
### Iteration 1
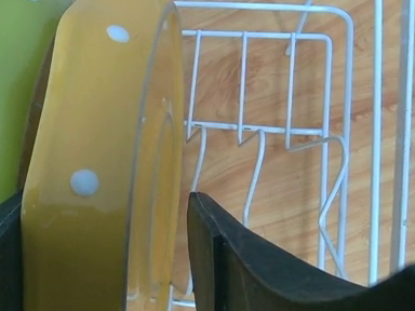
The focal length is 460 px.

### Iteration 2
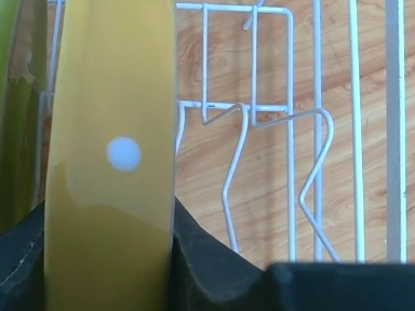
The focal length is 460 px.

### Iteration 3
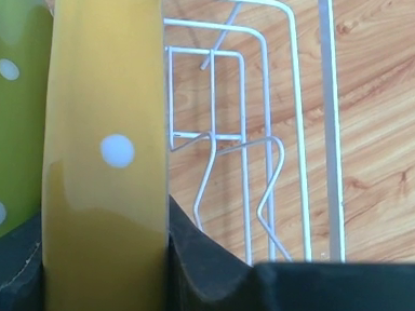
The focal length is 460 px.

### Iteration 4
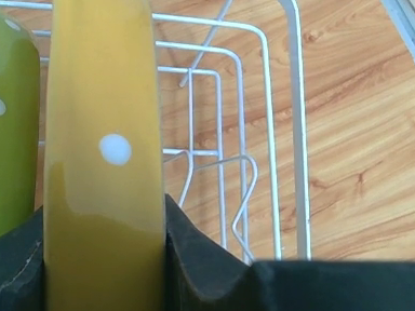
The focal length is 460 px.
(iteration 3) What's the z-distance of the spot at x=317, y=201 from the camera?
35.1 centimeters
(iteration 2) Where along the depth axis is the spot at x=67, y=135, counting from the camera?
8.4 centimeters
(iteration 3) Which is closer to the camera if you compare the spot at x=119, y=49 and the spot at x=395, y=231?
the spot at x=119, y=49
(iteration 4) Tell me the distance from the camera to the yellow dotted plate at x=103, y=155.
9.6 centimeters
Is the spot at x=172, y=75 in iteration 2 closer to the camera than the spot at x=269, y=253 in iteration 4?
yes
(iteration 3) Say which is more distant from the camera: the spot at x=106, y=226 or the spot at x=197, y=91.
the spot at x=197, y=91
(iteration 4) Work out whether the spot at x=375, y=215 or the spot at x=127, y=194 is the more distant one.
the spot at x=375, y=215
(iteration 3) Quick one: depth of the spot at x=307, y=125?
36.3 centimeters
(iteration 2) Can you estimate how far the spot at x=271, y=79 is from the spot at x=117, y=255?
23.6 centimeters
